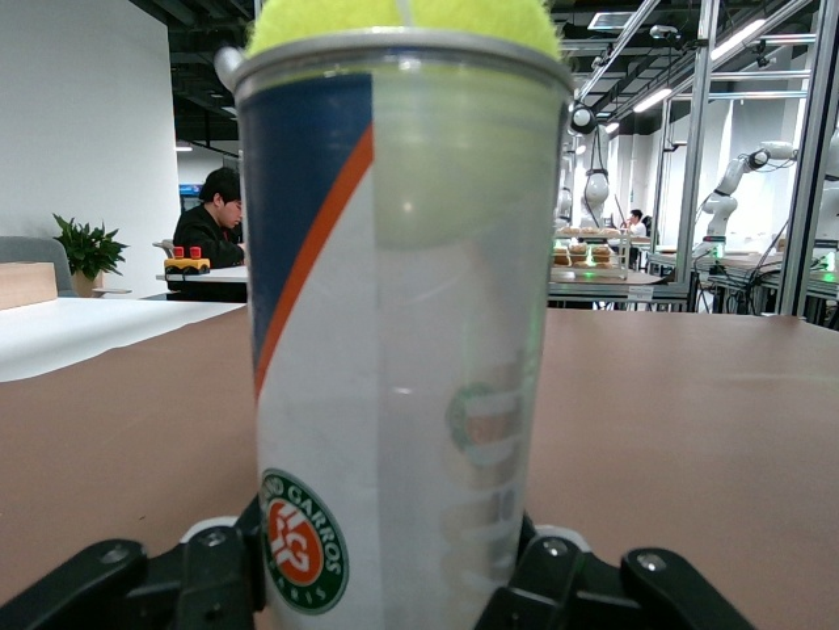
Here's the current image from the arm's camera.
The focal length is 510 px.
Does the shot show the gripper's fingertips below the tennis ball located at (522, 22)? Yes.
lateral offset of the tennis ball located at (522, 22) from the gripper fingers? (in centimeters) Around 2.6 cm to the right.
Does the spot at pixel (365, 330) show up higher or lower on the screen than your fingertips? The spot at pixel (365, 330) is higher in the camera image.
